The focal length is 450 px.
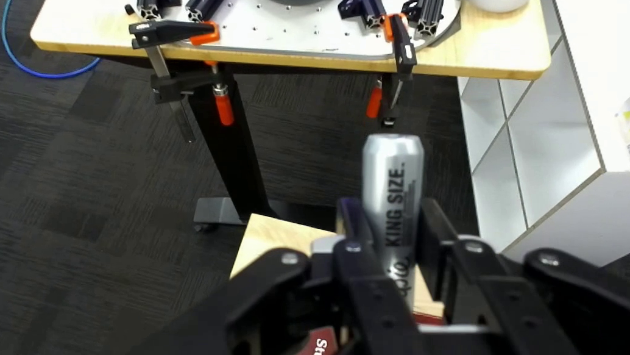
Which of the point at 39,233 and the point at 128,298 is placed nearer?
the point at 128,298

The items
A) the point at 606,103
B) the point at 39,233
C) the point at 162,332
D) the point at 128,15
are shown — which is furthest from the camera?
the point at 39,233

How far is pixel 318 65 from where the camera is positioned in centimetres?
59.0

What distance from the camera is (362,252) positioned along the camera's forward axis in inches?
4.91

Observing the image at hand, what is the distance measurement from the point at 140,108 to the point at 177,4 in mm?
1053

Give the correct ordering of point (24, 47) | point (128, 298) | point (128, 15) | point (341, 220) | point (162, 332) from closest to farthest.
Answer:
point (162, 332)
point (341, 220)
point (128, 15)
point (128, 298)
point (24, 47)

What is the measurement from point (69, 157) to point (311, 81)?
863 millimetres

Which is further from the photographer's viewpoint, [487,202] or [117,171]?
[117,171]

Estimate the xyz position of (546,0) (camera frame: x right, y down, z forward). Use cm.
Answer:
(49.6, -37.9, 97.4)

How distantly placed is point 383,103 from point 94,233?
3.594ft

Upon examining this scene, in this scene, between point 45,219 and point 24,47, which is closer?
point 45,219

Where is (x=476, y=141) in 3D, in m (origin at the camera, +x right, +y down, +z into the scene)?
(0.513, -0.113, 1.435)

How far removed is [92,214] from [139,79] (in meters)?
0.532

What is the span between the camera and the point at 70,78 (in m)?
1.622

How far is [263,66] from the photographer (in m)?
0.622

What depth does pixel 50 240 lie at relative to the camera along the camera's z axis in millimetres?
1340

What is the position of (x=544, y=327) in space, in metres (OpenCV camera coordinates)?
(0.045, 0.030, 0.089)

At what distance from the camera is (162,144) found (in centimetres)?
149.6

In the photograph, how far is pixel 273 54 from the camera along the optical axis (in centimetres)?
57.9

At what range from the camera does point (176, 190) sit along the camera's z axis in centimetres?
141.6

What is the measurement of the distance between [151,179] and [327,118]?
61.9 cm

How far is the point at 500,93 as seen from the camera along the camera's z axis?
127.0cm

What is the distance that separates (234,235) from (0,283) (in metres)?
0.685
